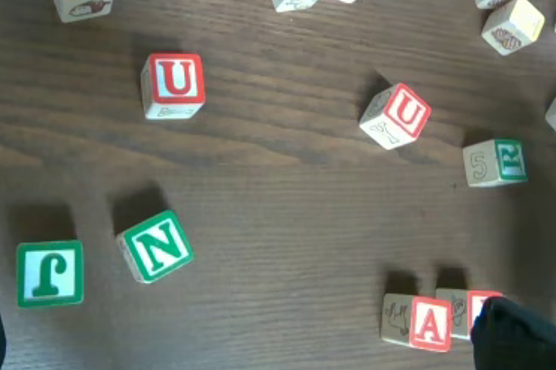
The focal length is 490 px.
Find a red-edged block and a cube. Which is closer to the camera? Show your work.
Red-edged block: at (432, 310), depth ~ 30.0 cm
Cube: at (156, 244), depth ~ 25.2 cm
Depths: 25.2 < 30.0
Closer: cube
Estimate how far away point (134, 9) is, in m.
0.309
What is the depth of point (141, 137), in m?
0.294
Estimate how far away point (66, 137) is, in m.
0.279
